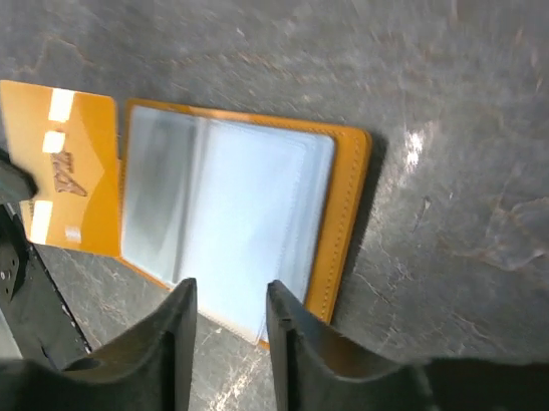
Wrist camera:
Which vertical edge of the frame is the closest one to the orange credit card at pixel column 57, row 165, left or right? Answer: left
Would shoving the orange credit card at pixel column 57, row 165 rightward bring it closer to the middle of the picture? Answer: yes
